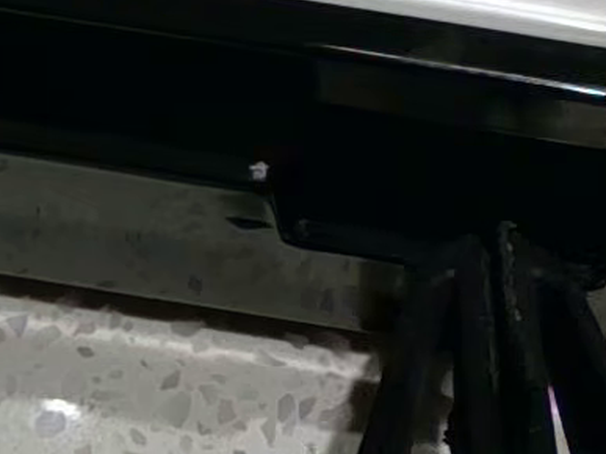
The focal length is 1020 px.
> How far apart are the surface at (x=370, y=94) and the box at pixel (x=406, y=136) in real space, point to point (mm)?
8
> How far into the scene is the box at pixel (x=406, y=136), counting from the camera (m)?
0.125
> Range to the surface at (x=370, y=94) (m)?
0.119
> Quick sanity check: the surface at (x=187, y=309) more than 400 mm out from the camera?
No.
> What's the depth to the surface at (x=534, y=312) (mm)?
112
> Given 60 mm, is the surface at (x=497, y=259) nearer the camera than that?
No.
